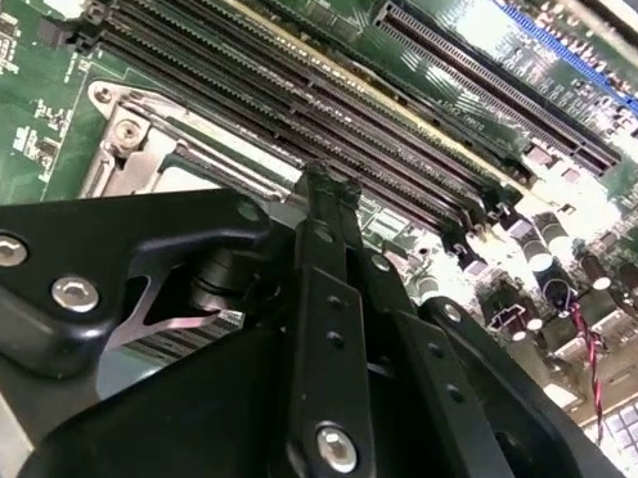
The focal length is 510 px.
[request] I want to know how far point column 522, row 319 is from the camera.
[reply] roughly 8.2 inches
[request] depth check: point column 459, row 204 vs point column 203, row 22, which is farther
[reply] point column 459, row 204
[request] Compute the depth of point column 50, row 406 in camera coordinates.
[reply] roughly 2.6 inches
